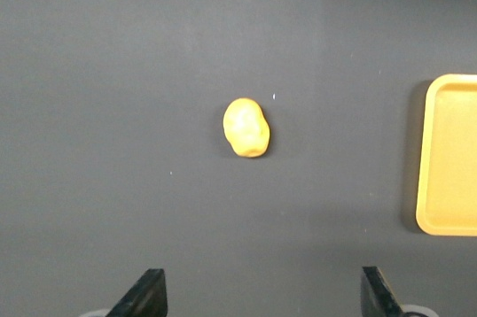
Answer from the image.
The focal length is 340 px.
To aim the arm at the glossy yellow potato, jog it 2.0 inches left and 3.0 inches up.
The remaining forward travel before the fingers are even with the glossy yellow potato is 14.5 inches.
